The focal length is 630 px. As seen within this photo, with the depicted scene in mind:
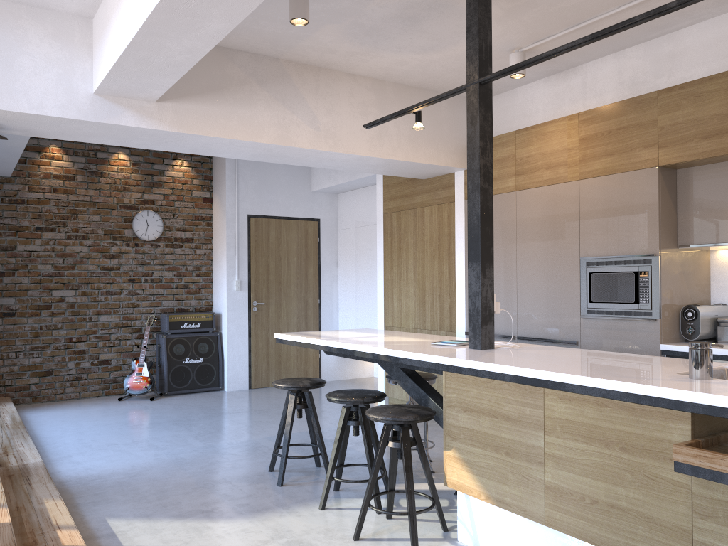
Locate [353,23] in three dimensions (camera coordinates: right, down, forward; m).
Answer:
(-0.06, -1.60, 3.88)

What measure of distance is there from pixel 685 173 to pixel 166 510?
12.4 feet

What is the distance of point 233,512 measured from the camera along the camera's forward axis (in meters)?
3.48

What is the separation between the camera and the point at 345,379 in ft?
27.4

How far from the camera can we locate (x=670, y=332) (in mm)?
4040

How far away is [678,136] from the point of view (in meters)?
3.87

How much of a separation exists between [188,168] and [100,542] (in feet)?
17.9

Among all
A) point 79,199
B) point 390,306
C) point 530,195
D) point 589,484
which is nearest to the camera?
point 589,484

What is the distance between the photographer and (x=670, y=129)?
391 centimetres

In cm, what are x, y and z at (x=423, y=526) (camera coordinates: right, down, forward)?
(31, 126, 327)

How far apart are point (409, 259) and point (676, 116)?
9.26ft

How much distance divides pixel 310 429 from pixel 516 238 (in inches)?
86.1

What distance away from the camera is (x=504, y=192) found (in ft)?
16.7

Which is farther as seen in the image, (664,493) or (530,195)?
(530,195)

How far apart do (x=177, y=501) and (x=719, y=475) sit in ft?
9.50

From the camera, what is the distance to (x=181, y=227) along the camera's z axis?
7.69 m

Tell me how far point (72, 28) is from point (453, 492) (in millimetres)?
3582

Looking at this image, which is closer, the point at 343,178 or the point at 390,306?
the point at 390,306

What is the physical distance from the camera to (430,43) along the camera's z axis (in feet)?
13.8

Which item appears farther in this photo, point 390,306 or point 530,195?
point 390,306

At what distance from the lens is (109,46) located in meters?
3.41

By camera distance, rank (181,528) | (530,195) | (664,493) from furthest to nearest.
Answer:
1. (530,195)
2. (181,528)
3. (664,493)

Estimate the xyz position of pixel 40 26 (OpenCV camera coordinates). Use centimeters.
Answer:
(-187, -148, 364)
